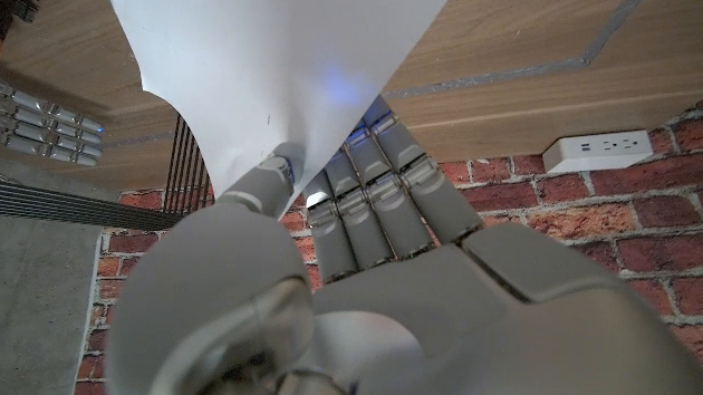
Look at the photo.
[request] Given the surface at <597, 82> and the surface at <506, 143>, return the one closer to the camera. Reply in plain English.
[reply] Looks like the surface at <597, 82>.
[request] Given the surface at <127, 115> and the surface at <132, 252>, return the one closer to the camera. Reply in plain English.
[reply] Looks like the surface at <127, 115>.
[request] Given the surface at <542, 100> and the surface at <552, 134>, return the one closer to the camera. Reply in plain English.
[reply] Looks like the surface at <542, 100>.
